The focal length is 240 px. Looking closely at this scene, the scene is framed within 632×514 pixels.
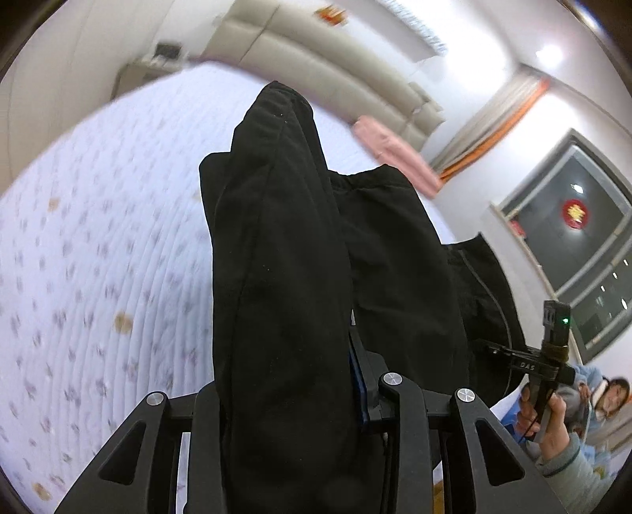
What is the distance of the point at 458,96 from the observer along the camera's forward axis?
1.631 meters

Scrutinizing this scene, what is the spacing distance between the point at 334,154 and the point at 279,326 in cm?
110.5

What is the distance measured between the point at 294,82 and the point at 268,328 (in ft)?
5.813

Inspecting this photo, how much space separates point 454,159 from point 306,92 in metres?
1.669

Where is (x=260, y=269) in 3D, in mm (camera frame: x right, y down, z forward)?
(-17, 0, 82)

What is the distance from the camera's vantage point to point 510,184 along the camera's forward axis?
1.597 meters

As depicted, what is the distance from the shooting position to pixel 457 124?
1.884 m

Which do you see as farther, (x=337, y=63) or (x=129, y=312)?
(x=337, y=63)

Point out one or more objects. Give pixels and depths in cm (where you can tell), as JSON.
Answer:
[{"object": "bed", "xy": [87, 253]}, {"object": "black jacket", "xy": [284, 276], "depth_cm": 8.3}]

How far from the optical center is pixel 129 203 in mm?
296

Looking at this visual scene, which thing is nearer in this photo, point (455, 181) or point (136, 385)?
point (136, 385)

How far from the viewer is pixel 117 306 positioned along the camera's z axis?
218mm

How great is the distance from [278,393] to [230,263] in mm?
47

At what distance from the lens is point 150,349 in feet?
0.720

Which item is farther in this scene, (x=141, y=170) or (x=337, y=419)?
(x=141, y=170)

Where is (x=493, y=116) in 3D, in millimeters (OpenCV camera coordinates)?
(1880, -1568, 1602)

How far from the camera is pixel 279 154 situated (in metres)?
0.102

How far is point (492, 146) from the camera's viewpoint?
68.80 inches
